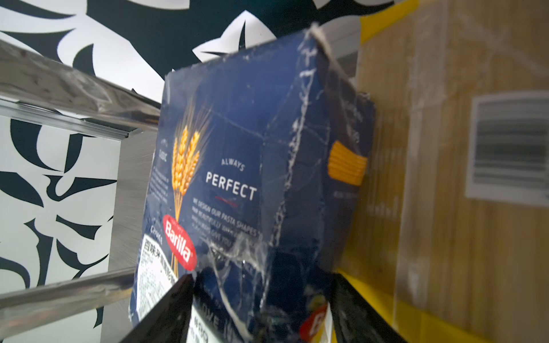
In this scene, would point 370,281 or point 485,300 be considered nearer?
point 485,300

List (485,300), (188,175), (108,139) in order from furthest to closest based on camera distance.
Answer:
(108,139), (188,175), (485,300)

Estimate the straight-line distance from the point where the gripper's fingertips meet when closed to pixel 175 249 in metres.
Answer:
0.060

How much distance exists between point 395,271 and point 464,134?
63mm

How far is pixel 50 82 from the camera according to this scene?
0.144 meters

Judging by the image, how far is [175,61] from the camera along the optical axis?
30.0 cm

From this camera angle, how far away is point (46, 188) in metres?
0.542

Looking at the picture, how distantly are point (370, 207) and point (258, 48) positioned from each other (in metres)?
0.093

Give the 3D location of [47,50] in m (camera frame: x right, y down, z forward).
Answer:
(-0.329, -0.177, 0.294)

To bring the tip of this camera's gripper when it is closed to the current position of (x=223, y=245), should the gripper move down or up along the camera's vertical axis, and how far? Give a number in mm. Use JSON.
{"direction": "up", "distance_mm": 18}

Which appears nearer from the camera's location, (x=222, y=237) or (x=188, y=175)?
(x=222, y=237)

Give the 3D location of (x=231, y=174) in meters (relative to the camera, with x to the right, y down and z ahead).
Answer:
(-0.015, 0.001, 0.091)

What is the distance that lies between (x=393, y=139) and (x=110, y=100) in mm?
221

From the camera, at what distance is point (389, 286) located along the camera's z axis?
0.092 meters

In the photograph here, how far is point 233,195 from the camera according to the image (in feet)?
0.297

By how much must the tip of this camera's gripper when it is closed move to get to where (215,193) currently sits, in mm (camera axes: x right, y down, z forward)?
(-23, -41, 4)

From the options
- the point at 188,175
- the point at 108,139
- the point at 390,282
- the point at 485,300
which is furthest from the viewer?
the point at 108,139

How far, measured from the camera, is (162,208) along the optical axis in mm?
138

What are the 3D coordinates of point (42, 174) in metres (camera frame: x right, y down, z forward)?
(-0.613, 0.002, 0.535)

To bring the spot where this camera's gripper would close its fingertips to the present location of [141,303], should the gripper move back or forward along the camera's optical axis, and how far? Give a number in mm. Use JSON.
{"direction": "forward", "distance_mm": 53}

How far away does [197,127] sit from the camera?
0.373 feet

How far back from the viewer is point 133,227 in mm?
502

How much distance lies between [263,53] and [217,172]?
5.6 cm

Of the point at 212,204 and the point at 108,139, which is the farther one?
the point at 108,139

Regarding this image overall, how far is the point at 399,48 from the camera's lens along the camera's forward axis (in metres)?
0.100

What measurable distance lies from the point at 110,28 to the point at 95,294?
0.291 m

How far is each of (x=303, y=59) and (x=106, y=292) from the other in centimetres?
23.4
